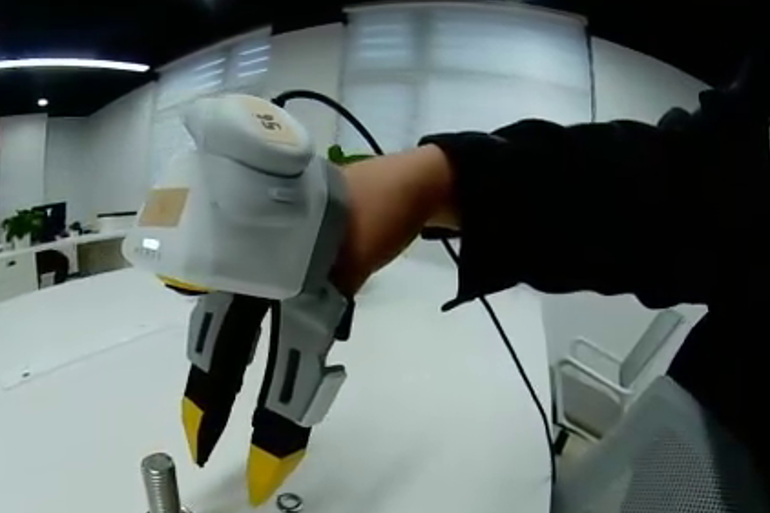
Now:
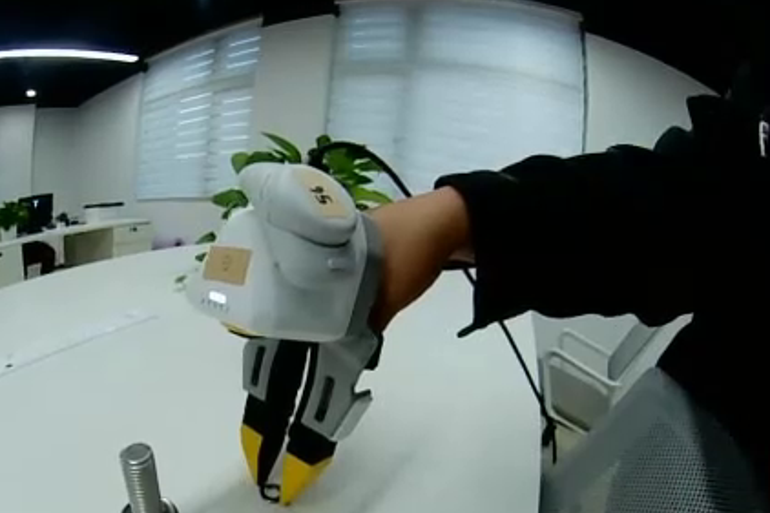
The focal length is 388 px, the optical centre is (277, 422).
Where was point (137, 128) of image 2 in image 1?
[149, 138]
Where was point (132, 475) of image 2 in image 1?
[152, 484]
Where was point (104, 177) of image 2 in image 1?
[118, 187]
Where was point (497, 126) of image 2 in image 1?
hidden
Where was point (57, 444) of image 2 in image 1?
[74, 452]
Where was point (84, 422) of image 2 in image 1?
[101, 431]
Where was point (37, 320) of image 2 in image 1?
[52, 329]
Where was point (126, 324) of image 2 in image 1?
[142, 333]
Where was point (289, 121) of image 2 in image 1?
hidden
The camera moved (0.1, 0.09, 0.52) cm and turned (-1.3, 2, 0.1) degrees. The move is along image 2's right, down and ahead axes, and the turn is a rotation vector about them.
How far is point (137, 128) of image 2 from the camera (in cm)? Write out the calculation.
In image 1: (149, 138)
Lens distortion: too large to triangulate
Depth ≈ 320.2 cm
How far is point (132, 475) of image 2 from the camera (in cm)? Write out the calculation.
In image 1: (152, 484)
Lens distortion: too large to triangulate
Depth ≈ 19.5 cm
